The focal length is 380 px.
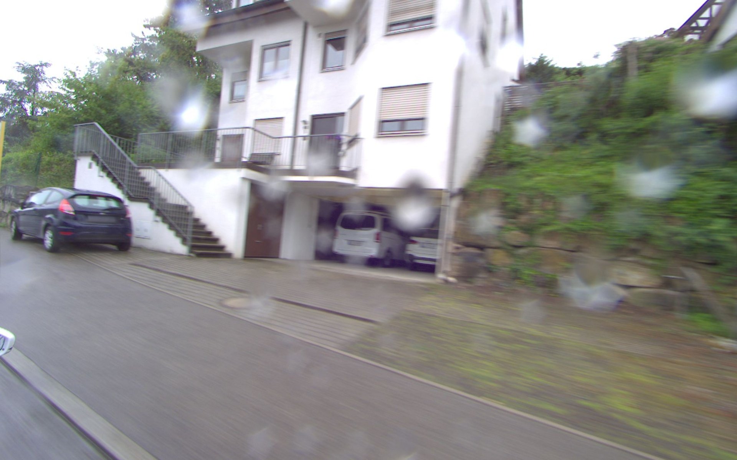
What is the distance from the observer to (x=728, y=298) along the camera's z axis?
22.9 feet

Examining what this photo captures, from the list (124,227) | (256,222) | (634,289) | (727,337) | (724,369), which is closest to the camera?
(724,369)

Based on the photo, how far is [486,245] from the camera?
9.03 metres

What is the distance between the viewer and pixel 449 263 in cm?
942

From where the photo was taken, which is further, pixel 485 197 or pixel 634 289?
pixel 485 197

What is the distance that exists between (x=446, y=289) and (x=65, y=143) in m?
16.1

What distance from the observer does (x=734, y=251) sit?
7.05 meters

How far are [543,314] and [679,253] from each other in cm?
327

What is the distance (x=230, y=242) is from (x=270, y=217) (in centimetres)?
214

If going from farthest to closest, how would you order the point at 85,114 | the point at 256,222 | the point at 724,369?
the point at 85,114 > the point at 256,222 > the point at 724,369

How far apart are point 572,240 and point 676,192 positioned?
85.6 inches

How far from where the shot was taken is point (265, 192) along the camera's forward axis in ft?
40.4

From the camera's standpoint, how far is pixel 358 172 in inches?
419

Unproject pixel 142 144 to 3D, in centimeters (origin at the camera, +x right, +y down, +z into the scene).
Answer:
(-887, -358, 1475)

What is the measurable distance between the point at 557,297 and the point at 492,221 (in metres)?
2.25

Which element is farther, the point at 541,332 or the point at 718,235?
the point at 718,235

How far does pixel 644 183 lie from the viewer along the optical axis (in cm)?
840

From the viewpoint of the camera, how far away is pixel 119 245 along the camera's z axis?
9.70 m

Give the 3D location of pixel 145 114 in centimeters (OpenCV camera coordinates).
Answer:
(-963, -523, 1626)

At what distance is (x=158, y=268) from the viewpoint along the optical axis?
8.07 meters

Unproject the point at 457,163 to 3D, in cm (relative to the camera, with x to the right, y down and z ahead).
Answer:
(218, -185, 947)

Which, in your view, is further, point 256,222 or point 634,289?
point 256,222

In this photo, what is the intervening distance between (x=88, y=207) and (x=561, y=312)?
10505 millimetres
